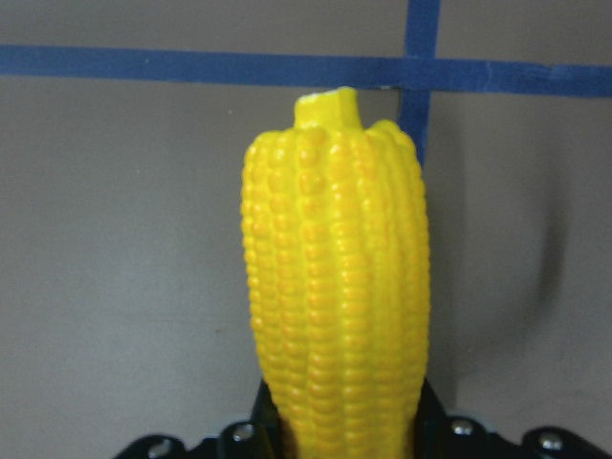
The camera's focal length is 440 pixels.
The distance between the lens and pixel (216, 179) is 15 centimetres.
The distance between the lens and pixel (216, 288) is 16 centimetres.
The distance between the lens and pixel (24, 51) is 15 centimetres.
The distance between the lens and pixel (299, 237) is 11 centimetres.
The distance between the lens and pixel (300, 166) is 11 centimetres.
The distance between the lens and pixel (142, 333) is 16 centimetres.
